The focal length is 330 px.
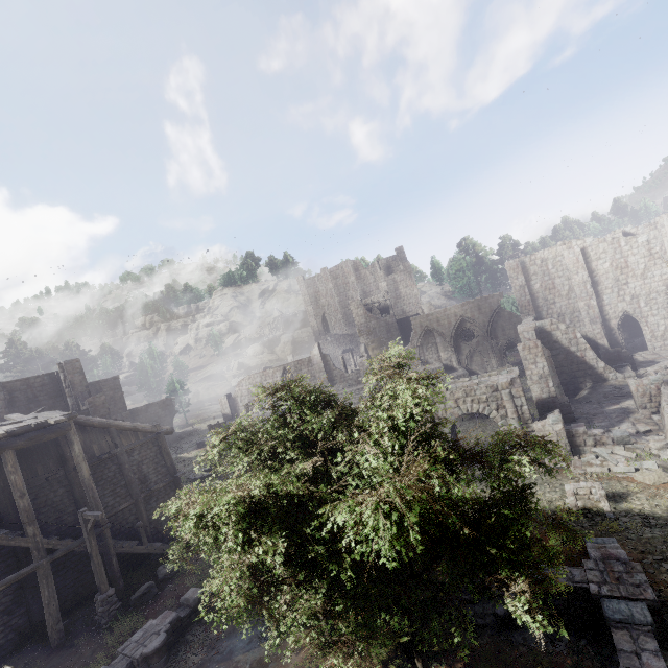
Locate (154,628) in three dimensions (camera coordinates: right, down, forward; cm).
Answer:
(-648, 1067, 1209)

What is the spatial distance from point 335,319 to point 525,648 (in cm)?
5455

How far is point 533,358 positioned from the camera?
70.2 ft

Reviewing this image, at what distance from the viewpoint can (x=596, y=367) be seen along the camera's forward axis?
2431 centimetres

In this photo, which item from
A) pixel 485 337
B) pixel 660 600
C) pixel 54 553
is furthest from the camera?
pixel 485 337

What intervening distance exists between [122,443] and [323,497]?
710 inches

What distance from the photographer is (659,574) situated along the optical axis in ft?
32.0

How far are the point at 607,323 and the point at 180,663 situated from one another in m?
39.0

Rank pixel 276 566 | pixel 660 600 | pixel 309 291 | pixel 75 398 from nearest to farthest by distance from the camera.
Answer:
pixel 276 566, pixel 660 600, pixel 75 398, pixel 309 291

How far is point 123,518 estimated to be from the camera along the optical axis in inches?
717

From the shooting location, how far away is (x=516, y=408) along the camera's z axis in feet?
59.7

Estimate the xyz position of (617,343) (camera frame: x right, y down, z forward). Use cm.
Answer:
(2657, 93, 3131)

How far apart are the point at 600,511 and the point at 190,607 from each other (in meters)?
16.5

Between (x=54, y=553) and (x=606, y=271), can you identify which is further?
(x=606, y=271)

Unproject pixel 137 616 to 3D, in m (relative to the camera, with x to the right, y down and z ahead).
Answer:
(-8.13, 11.66, 13.80)

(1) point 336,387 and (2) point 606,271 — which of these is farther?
(1) point 336,387

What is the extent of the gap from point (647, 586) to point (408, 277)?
5309cm

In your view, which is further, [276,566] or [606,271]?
[606,271]

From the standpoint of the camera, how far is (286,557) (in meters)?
5.70

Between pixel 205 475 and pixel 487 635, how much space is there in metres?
24.6

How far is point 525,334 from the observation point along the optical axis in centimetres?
2534

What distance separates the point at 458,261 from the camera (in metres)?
71.8

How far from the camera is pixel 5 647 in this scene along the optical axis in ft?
44.6
